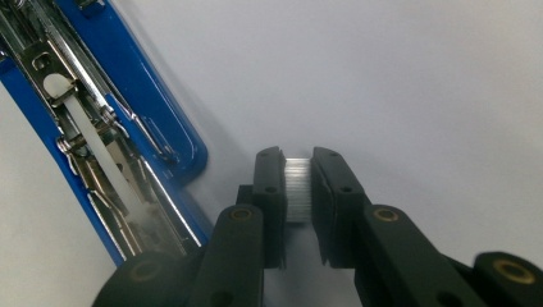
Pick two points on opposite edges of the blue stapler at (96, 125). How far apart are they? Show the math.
Actual span: about 4.5 cm
Edge pixels: (51, 153), (161, 85)
Apparent span = sqrt((161 - 51)^2 + (153 - 85)^2) = 129 px
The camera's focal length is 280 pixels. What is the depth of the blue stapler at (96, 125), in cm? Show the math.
Distance from the camera = focal length * actual span / apparent span = 280 * 4.5 / 129 = 9.8 cm
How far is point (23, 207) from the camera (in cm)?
11.6
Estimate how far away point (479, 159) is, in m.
0.112
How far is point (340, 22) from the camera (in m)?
0.127
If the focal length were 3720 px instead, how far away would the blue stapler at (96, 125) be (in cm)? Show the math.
Distance from the camera = focal length * actual span / apparent span = 3720 * 4.5 / 129 = 129.8 cm
